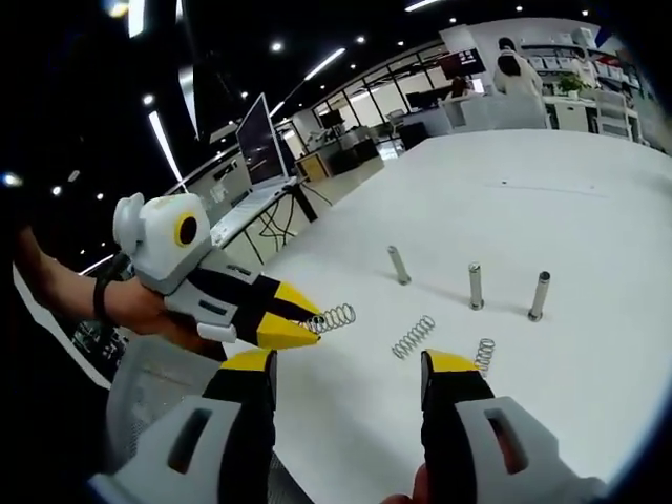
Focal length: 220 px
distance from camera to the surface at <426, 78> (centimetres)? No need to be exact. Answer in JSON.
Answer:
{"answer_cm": 399}
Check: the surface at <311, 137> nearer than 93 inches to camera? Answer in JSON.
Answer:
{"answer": false}
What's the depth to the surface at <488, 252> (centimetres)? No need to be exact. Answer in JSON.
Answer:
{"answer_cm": 26}
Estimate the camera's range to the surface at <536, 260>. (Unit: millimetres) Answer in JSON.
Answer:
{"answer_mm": 203}
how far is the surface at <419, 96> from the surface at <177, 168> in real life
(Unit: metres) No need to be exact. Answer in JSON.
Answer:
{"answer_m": 6.07}
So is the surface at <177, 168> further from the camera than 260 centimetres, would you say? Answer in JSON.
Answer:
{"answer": true}
